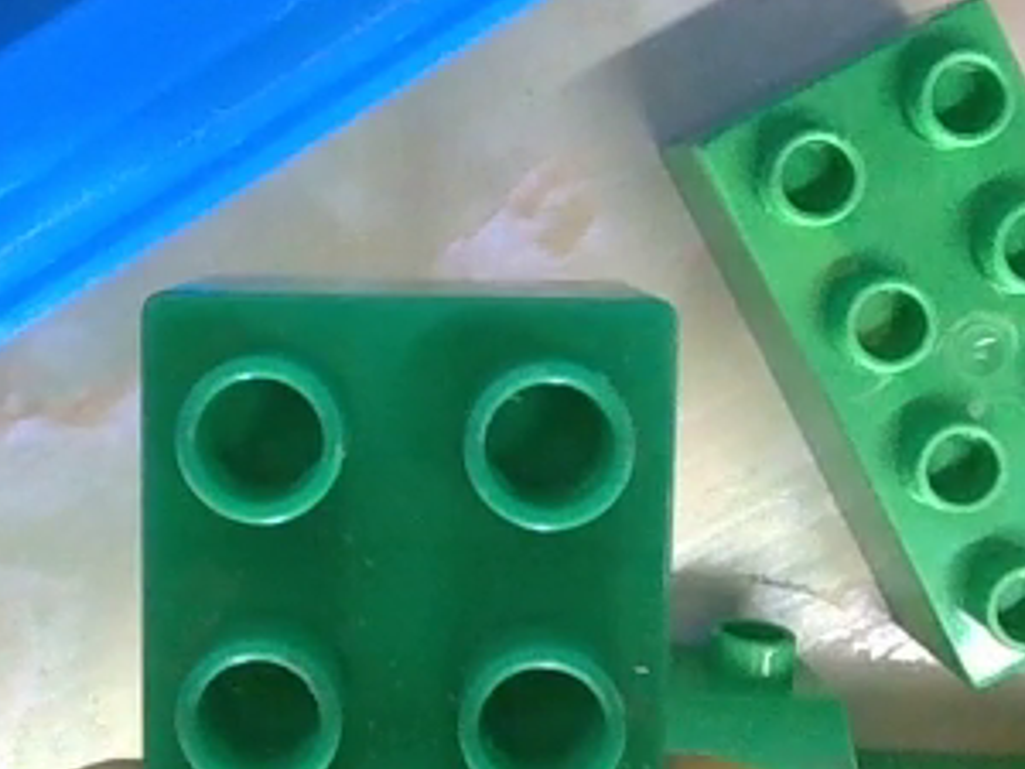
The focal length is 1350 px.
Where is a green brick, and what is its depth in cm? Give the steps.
Location: (408, 493)
Endpoints: (145, 716), (661, 716)
Size in the image = 661 − 145 = 516 px
Actual size ≈ 3.0 cm
Depth = focal length × actual size / size in the image = 1350 × 3.0 / 516 = 7.8 cm
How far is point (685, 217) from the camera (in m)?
0.15
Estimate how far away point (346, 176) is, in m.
0.15
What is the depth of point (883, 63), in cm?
13.0
